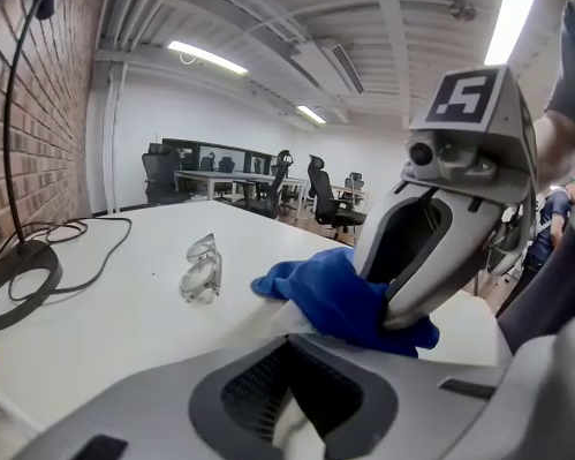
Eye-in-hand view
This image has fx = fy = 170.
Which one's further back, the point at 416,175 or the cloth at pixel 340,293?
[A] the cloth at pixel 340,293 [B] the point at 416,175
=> [B] the point at 416,175
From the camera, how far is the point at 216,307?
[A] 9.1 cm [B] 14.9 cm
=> [B] 14.9 cm
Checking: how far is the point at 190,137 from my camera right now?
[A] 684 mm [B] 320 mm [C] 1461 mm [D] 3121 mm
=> [D] 3121 mm
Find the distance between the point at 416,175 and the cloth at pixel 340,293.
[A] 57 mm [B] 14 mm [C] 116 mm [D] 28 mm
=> [C] 116 mm
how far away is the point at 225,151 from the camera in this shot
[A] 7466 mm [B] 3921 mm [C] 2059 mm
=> [B] 3921 mm
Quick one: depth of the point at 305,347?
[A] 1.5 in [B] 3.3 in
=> [B] 3.3 in
